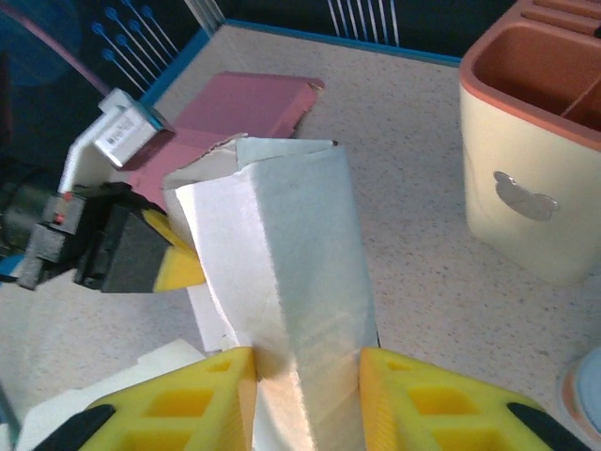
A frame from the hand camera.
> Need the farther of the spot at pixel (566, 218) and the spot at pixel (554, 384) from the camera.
Of the pair the spot at pixel (566, 218) and the spot at pixel (554, 384), the one farther out is the spot at pixel (554, 384).
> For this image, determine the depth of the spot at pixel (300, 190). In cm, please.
From the viewpoint of this photo, the spot at pixel (300, 190) is 8.3 cm away.
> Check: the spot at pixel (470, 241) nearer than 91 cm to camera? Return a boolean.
true
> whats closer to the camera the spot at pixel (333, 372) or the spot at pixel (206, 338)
Of the spot at pixel (333, 372) and the spot at pixel (206, 338), the camera is closer to the spot at pixel (333, 372).
